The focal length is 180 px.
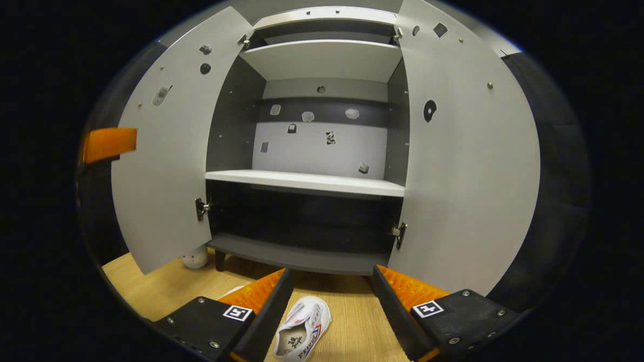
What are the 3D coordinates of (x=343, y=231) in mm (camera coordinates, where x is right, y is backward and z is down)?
(69, -534, 188)

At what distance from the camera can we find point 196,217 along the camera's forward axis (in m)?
0.328

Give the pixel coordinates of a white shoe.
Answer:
[302, 328]

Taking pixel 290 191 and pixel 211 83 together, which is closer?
pixel 211 83

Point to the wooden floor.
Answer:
(355, 340)

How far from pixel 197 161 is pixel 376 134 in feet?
1.880

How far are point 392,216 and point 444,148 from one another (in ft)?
0.906

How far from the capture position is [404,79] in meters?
0.356

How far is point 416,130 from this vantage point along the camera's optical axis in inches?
10.94

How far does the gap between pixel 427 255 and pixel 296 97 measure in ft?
2.267

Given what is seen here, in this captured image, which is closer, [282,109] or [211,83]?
[211,83]

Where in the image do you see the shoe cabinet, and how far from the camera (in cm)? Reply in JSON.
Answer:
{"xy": [307, 181], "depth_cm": 34.3}

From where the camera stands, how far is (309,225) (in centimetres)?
57.5

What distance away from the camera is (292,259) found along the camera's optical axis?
0.343m

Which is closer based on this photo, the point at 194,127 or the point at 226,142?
the point at 194,127

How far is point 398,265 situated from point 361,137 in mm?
485

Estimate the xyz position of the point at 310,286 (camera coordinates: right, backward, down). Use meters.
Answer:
(-0.035, -0.394, 0.330)

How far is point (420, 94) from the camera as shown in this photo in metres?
0.246

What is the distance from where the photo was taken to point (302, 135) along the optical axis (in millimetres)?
614

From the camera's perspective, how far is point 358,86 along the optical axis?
0.573 meters
